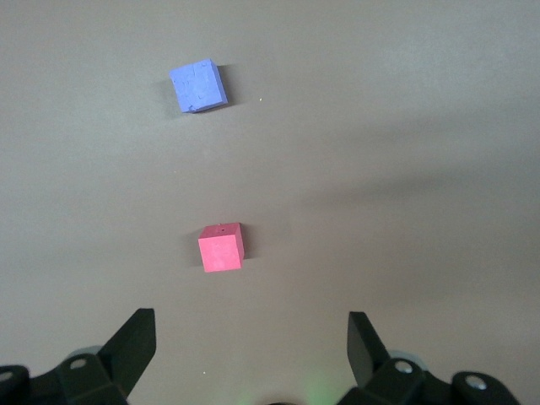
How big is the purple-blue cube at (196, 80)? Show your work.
True size ~ 6.2 cm
Edge pixels: (191, 64), (205, 108)
Apparent size = sqrt((205 - 191)**2 + (108 - 64)**2) = 46 px
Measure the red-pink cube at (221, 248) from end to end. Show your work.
True size ~ 7.8 cm
Edge pixels: (218, 224), (224, 270)
Apparent size = sqrt((224 - 218)**2 + (270 - 224)**2) = 46 px
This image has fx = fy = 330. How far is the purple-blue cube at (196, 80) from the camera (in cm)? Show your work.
Depth = focal length * true size / apparent size = 330 * 6.2 / 46 = 44.5 cm
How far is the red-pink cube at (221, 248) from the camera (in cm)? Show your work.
Depth = focal length * true size / apparent size = 330 * 7.8 / 46 = 56.0 cm
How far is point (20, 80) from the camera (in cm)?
50.9
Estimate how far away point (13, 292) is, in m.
0.605
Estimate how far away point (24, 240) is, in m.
0.579
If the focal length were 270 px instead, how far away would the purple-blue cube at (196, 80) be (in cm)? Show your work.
Depth = focal length * true size / apparent size = 270 * 6.2 / 46 = 36.4 cm
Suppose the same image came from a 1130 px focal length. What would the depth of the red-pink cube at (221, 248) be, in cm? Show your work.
Depth = focal length * true size / apparent size = 1130 * 7.8 / 46 = 191.6 cm
